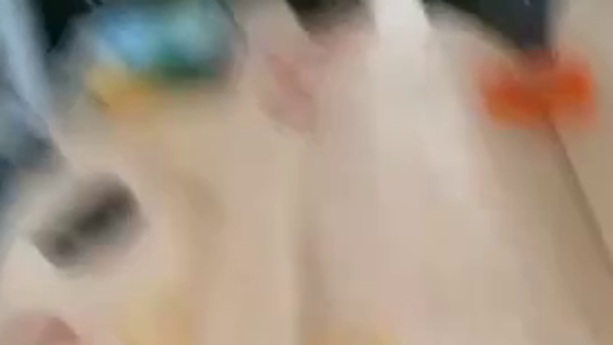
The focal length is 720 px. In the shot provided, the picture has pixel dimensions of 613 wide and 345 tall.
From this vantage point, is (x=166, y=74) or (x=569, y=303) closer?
(x=569, y=303)

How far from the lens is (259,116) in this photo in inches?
19.08

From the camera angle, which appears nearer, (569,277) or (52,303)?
(569,277)

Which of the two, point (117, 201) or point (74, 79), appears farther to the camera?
point (74, 79)

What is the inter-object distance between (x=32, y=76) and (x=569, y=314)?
468 mm

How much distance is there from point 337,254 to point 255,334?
0.181 feet

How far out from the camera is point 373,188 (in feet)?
1.254

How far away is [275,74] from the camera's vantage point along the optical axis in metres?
0.524

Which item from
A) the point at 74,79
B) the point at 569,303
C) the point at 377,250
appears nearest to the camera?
the point at 569,303

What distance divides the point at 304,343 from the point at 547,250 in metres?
0.114

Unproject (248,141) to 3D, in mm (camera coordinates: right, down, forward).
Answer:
(-33, -18, 466)

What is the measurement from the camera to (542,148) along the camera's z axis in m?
0.355

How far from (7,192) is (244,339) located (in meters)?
0.268

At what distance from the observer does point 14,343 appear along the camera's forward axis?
39.6 centimetres

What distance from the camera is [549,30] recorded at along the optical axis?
24.8 centimetres

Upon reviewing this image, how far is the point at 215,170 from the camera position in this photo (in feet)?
1.491

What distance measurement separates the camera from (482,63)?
438mm

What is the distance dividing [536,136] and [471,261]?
3.50 inches

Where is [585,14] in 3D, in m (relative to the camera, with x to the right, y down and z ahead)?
(0.173, -0.099, 0.438)

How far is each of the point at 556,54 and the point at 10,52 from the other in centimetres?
41.6

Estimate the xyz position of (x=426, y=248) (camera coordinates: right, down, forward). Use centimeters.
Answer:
(5.6, 3.5, 33.2)

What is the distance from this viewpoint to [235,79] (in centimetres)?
54.0

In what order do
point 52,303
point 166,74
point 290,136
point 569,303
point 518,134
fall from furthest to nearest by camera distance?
point 166,74, point 290,136, point 52,303, point 518,134, point 569,303
